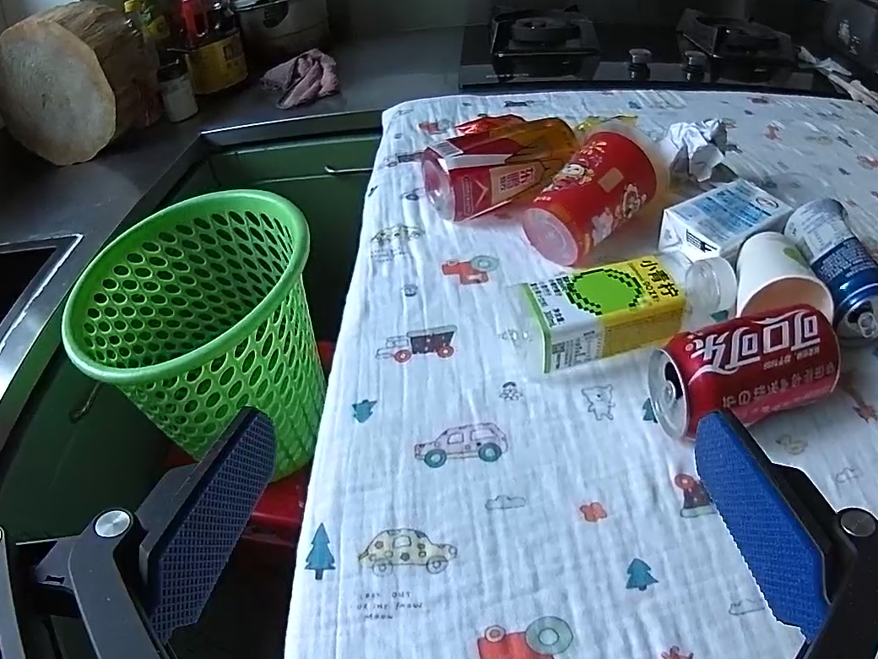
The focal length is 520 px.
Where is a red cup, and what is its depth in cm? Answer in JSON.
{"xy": [615, 175], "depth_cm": 40.2}
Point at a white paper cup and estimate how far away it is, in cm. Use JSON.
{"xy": [774, 270], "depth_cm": 30.1}
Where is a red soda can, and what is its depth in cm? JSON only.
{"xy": [774, 362], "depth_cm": 25.1}
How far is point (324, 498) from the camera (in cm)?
26.9
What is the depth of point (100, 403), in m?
0.49
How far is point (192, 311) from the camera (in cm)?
56.3
